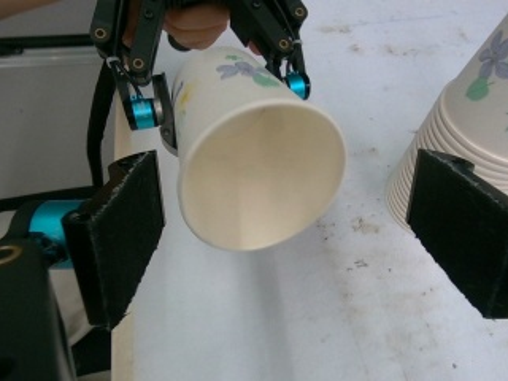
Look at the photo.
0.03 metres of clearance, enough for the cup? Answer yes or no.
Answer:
no
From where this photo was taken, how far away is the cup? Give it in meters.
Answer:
0.175 metres
